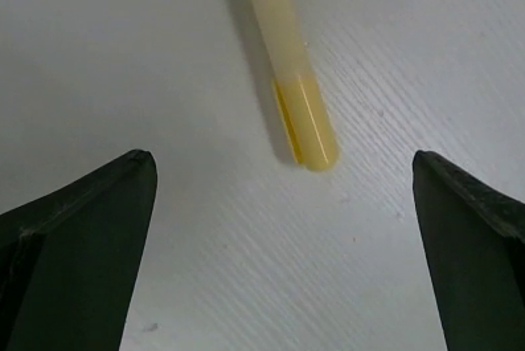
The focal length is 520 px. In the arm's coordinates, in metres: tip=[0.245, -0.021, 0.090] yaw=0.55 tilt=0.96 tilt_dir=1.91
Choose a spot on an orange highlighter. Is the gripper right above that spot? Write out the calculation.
Orange highlighter: at (303, 111)
Going straight down, the gripper lands at: (235, 146)
Error right in the image: about 0.027 m
Error up in the image: about 0.015 m
Image right, in the arm's axes = (cos(yaw), sin(yaw)) = (cos(0.55), sin(0.55)) = (0.853, 0.523)
Image up, in the arm's axes = (-sin(yaw), cos(yaw)) = (-0.523, 0.853)
Move = error right * image right + error up * image up = 0.027 * (0.853, 0.523) + 0.015 * (-0.523, 0.853) = (0.015, 0.027) m
Goal = tip + move = (0.245, -0.021) + (0.015, 0.027) = (0.260, 0.006) m
Length of the move = sqrt(0.015^2 + 0.027^2) = 0.031 m
Lined up (within 0.02 m)? 0.031 >= 0.02, so no
